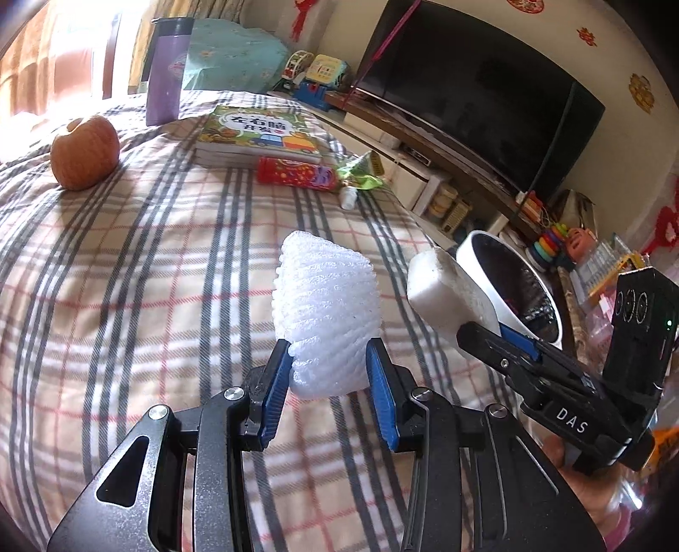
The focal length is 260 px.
Question: Can you tell if the surface at x=489, y=181 is closer to the camera than the plaid bed cover at pixel x=149, y=276? Answer yes or no.
Answer: no

Question: Which has the larger distance to the camera, the surface at x=520, y=356 or the surface at x=537, y=206?
Answer: the surface at x=537, y=206

Question: Which has more distance from the camera: the surface at x=302, y=95 or the surface at x=377, y=116?
Answer: the surface at x=302, y=95

